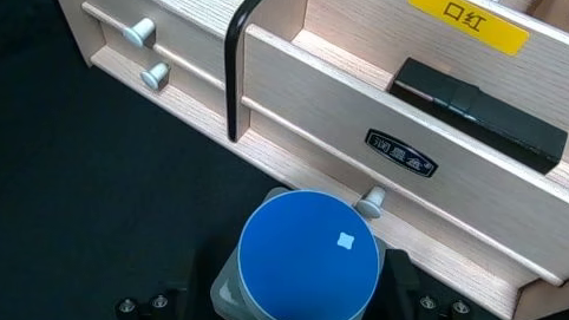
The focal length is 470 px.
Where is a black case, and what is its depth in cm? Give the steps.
Pixel: (478, 113)
Edge pixels: (396, 73), (561, 156)
Apparent size = √((561 - 396)² + (156 - 73)²) = 185 px
Actual size ≈ 7.7 cm
Depth = focal length × actual size / apparent size = 470 × 7.7 / 185 = 19.6 cm
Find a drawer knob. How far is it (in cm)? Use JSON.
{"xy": [372, 201], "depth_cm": 22.1}
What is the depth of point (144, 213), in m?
0.24
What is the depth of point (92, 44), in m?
0.28
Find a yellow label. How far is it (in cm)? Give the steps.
Pixel: (466, 18)
Edge pixels: (460, 30), (473, 5)
Apparent size = √((473 - 460)² + (30 - 5)²) = 28 px
Actual size ≈ 1.2 cm
Depth = focal length × actual size / apparent size = 470 × 1.2 / 28 = 20.1 cm
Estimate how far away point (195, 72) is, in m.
0.24
